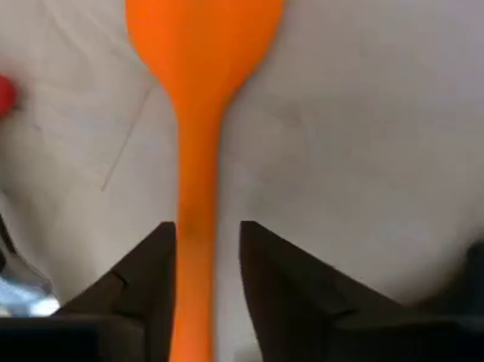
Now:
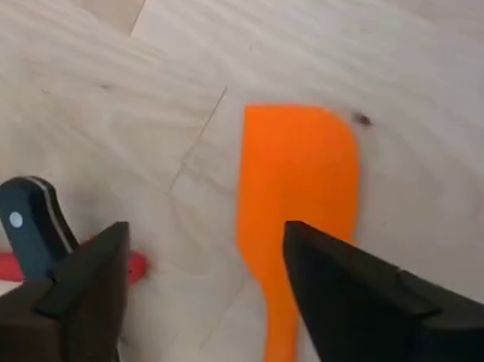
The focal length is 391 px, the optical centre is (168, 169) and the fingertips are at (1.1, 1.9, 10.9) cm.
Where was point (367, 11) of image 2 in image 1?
out of view
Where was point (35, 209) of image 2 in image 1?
out of view
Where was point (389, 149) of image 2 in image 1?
out of view
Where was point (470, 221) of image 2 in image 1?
out of view
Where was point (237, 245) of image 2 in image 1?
[131, 43]
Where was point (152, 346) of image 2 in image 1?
[44, 194]
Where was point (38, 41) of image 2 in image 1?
out of view
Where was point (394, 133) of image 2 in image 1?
out of view
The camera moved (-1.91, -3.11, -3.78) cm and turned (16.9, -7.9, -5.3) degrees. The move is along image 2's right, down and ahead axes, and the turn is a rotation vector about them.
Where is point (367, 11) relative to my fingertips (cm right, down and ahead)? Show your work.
In image 1: out of view, so can't triangulate
Depth ≈ 12.3 cm
Right of the camera = (x − centre x) × depth ÷ focal length = (367 − 168) × 12.3 ÷ 391 = 6.3 cm
Down from the camera = (y − centre y) × depth ÷ focal length = (11 − 169) × 12.3 ÷ 391 = -5.0 cm
Offset = (right, down, depth) − fingertips = (6.3, -5.0, 12.3) − (1.1, 1.9, 10.9) = (5.2, -6.9, 1.4) cm
Would closing now pinch that exact spot? no
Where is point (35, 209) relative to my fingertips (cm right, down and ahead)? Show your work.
In image 1: out of view, so can't triangulate
Depth ≈ 14.9 cm
Right of the camera = (x − centre x) × depth ÷ focal length = (35 − 168) × 14.9 ÷ 391 = -5.1 cm
Down from the camera = (y − centre y) × depth ÷ focal length = (209 − 169) × 14.9 ÷ 391 = 1.5 cm
Offset = (right, down, depth) − fingertips = (-5.1, 1.5, 14.9) − (1.1, 1.9, 10.9) = (-6.2, -0.4, 4.0) cm
Would closing now pinch that exact spot? no
